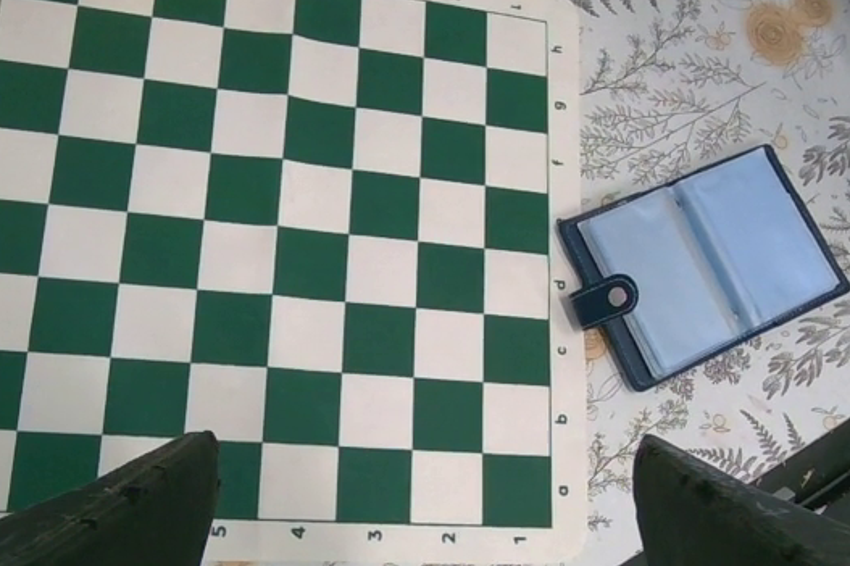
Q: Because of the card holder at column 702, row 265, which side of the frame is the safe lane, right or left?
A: left
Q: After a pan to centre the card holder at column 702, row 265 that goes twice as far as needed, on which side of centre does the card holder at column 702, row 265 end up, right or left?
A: left
